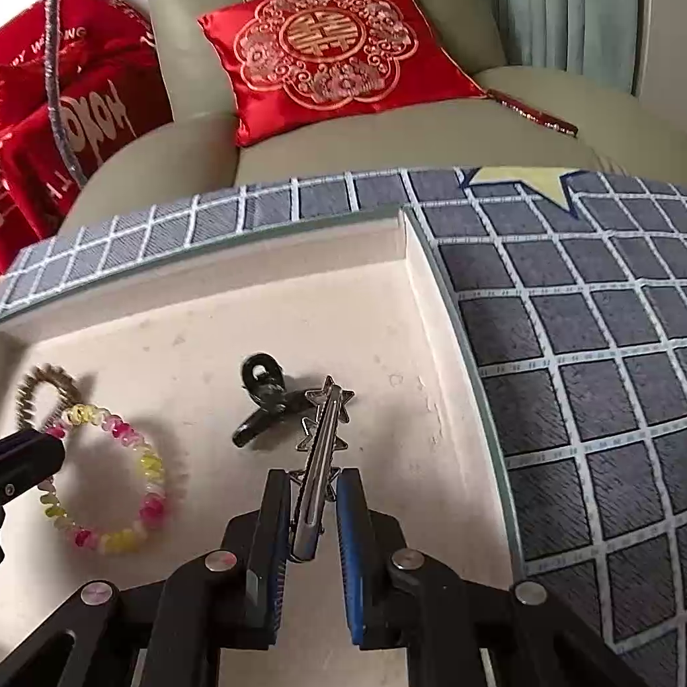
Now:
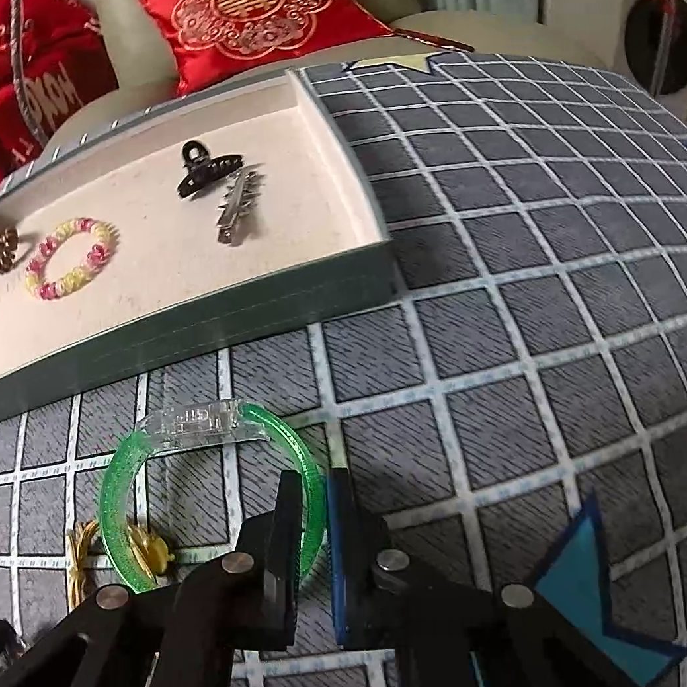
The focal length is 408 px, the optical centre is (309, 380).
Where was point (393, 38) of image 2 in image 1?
[486, 102]
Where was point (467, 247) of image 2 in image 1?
[603, 595]
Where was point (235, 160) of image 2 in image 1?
[327, 387]
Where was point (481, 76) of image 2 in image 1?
[628, 222]
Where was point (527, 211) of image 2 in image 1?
[675, 522]
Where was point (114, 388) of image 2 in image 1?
out of view
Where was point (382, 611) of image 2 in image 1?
on the gripper
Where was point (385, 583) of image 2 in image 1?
on the gripper
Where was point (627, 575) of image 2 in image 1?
on the gripper
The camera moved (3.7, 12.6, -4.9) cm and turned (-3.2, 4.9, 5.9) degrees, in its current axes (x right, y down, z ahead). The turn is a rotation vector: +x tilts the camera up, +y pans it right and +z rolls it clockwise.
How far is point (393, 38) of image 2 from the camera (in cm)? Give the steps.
Same point in image 1: (486, 102)
Lens distortion: too large to triangulate
Estimated depth ≈ 51.7 cm
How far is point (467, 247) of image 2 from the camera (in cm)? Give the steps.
Same point in image 1: (603, 595)
Lens distortion: too large to triangulate
Estimated depth ≈ 17.2 cm
